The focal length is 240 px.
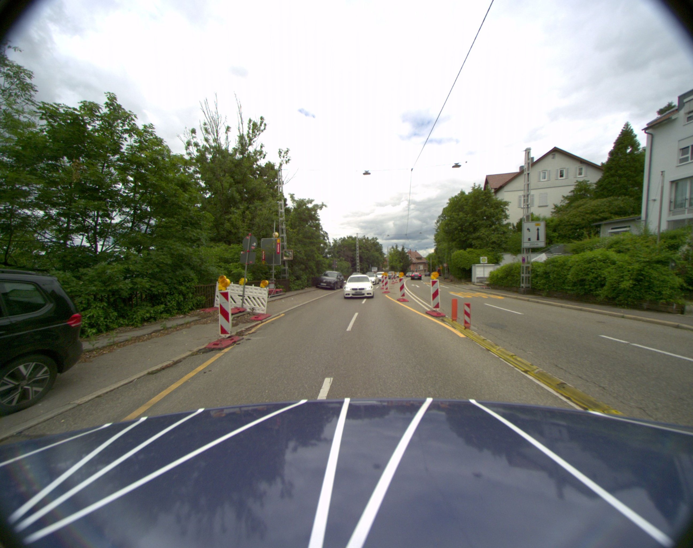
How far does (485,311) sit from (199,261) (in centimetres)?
1261

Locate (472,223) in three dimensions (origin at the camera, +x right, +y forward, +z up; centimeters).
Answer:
(1651, 3223, 702)

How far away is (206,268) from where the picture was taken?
405 inches

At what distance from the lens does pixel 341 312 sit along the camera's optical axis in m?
10.7

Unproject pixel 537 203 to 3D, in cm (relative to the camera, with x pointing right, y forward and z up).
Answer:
(2838, 3645, 1088)

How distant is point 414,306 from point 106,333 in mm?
10875

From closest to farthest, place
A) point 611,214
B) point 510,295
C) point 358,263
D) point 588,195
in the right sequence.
1. point 510,295
2. point 611,214
3. point 588,195
4. point 358,263

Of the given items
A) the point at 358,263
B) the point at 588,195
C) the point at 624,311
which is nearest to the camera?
the point at 624,311

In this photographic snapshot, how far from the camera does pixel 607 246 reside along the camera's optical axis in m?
16.3

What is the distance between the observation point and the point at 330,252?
119ft

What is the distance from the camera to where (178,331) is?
666cm

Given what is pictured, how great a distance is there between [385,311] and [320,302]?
16.2ft

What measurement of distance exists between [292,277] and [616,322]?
1707 cm

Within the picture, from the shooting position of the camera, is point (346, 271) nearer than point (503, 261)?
No

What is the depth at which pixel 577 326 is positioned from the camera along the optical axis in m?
7.63

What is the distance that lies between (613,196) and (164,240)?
4103 centimetres

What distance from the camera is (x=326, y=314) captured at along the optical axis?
1005cm

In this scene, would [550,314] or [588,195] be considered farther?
[588,195]

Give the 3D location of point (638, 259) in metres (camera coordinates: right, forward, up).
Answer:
(11.18, 9.36, 0.67)

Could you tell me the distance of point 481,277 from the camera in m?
27.9

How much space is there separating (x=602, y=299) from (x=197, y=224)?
16335 mm

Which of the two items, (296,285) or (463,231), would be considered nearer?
(296,285)

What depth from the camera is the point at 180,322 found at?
25.0ft
